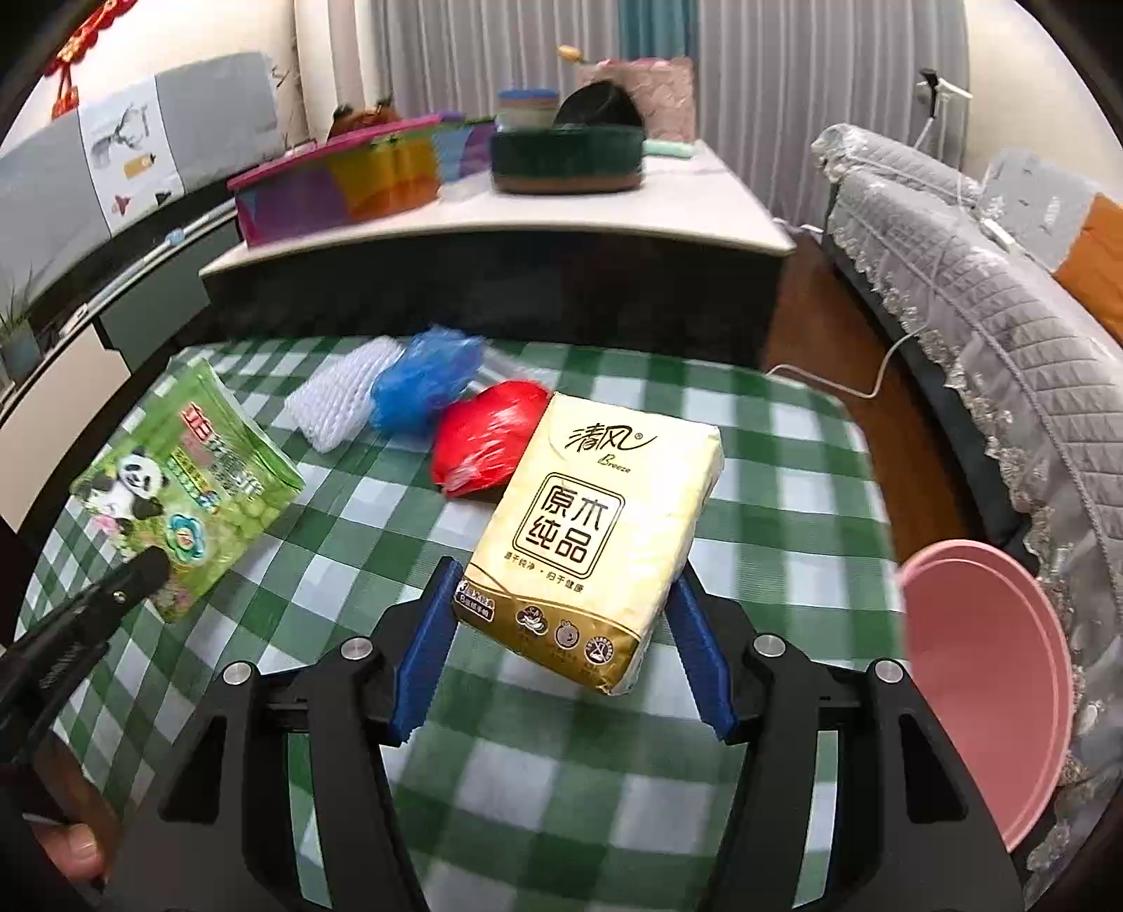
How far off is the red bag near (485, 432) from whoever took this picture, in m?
Roughly 0.225 m.
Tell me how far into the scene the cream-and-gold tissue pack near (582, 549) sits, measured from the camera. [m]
Roughly 0.099 m.
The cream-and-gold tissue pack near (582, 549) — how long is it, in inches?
Roughly 2.7 in.
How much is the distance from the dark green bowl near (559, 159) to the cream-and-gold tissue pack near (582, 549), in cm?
Roughly 32.1 cm.
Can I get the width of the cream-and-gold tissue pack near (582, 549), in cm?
Roughly 4.9 cm.
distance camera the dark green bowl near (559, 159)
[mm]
Roughly 285 mm.
